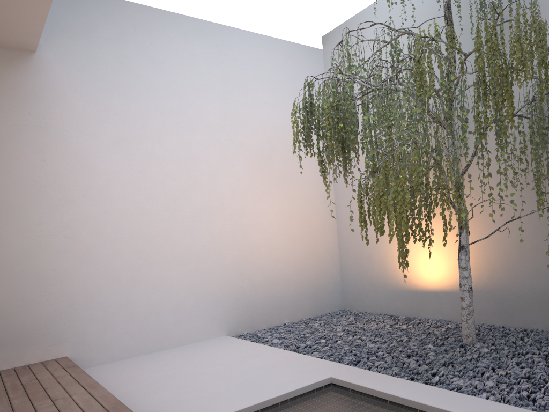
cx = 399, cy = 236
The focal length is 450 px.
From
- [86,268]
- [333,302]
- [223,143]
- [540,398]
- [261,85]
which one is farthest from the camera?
[333,302]

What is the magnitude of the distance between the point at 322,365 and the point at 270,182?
2523mm

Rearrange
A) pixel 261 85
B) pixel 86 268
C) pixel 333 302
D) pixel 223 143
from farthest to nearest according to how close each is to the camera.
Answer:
pixel 333 302 > pixel 261 85 > pixel 223 143 > pixel 86 268

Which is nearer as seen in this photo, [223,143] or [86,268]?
[86,268]

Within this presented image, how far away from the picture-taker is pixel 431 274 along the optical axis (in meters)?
4.50

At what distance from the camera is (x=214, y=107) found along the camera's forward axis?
4.59 m

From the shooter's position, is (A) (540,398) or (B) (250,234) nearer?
(A) (540,398)

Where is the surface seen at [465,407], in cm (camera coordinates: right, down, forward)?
(33, 84, 222)

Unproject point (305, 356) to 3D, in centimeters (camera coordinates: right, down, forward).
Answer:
(-72, 92, 347)

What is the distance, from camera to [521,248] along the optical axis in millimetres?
3762

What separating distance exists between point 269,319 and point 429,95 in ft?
10.5

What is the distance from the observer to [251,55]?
193 inches

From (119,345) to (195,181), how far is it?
1.63 m

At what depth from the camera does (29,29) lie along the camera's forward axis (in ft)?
10.7

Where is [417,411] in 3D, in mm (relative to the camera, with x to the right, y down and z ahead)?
(103, 913, 2352)

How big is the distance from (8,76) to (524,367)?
14.5 feet

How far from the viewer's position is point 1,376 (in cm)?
321

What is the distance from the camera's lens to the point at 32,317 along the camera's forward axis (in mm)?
3524

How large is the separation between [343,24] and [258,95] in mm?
1304

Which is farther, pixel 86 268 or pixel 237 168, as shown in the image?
pixel 237 168

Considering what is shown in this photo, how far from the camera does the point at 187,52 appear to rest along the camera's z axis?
442 centimetres

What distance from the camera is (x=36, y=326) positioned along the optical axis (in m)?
3.54

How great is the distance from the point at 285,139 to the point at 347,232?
130 centimetres
